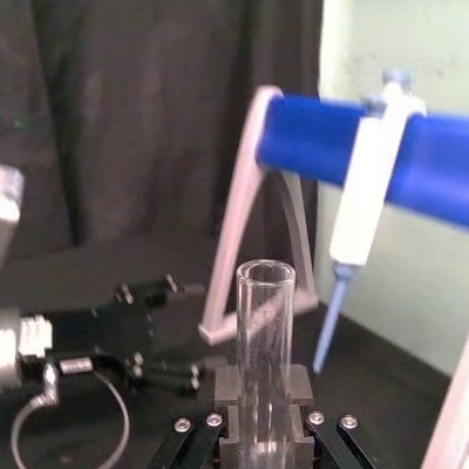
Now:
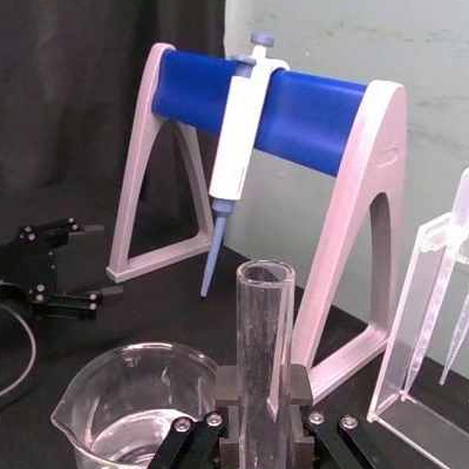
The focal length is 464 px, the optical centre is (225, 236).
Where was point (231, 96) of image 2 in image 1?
[359, 141]
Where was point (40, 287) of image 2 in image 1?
[138, 359]
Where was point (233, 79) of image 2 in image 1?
[362, 121]
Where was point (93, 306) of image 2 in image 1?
[195, 383]
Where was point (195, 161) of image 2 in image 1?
[298, 213]
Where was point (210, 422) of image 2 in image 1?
on the gripper
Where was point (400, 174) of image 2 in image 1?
out of view
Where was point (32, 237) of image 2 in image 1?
[130, 299]
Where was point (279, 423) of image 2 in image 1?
moved
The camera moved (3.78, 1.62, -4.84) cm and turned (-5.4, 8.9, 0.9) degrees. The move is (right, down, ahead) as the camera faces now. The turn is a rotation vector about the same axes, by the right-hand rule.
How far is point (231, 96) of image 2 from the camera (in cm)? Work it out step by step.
Match in image 1: (359, 141)
Lens distortion: small
Corrected for the turn = (359, 141) rotated by (5.4, -8.9, -0.9) degrees = (284, 97)
Disparity in x = 284 - 231 = 53 px
Pixels from centre = 284 - 225 = 59 px
Depth = (focal length · move right - pixels from centre · move ahead) / disparity = (464 · 3.78 - 59 · (-4.84)) / 53 = (1753.92 - (-285.56)) / 53 = 2039.48 / 53 = 38.5 cm
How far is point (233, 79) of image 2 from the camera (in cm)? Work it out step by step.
Match in image 1: (362, 121)
Lens distortion: small
Corrected for the turn = (362, 121) rotated by (5.4, -8.9, -0.9) degrees = (287, 76)
Disparity in x = 287 - 233 = 54 px
Pixels from centre = 287 - 225 = 62 px
Depth = (focal length · move right - pixels from centre · move ahead) / disparity = (464 · 3.78 - 62 · (-4.84)) / 54 = (1753.92 - (-300.08)) / 54 = 2054 / 54 = 38.0 cm
